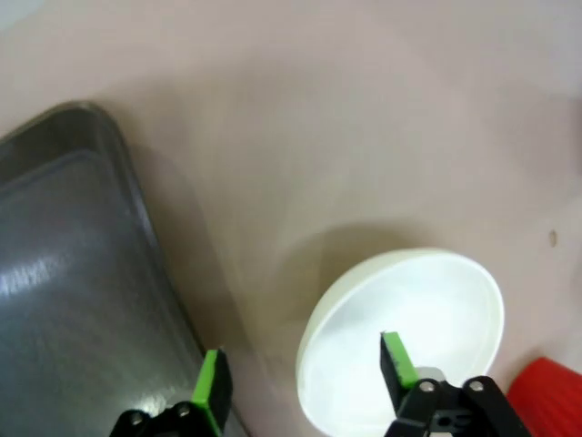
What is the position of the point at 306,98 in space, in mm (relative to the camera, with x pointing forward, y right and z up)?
(153, 7, 61)

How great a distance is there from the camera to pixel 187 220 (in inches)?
6.24

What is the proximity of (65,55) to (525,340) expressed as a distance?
1.251 feet

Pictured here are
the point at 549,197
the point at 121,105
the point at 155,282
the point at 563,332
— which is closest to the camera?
the point at 121,105

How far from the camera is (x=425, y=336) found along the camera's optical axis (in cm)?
16.3

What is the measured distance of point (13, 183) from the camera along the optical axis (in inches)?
5.34

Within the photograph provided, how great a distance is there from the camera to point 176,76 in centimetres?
14.2

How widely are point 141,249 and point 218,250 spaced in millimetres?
40

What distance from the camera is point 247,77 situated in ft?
0.482

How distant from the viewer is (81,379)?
0.167 m

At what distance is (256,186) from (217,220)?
26 millimetres

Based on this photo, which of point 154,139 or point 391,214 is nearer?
point 154,139

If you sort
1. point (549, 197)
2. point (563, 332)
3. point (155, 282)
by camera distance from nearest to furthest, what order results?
point (155, 282) < point (549, 197) < point (563, 332)

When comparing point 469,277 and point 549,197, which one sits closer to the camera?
point 469,277

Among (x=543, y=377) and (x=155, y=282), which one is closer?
(x=155, y=282)

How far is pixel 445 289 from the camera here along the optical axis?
0.154 m

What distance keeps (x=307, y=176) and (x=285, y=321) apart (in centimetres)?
8.1

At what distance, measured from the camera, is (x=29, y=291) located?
0.150 m

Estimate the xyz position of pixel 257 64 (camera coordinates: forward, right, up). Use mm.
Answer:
(146, -16, 77)

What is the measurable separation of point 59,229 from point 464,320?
0.221 metres

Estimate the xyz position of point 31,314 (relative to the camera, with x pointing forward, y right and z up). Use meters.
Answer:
(0.153, -0.160, -0.056)

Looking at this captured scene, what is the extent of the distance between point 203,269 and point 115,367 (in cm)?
8.9

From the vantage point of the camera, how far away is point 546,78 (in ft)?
0.550
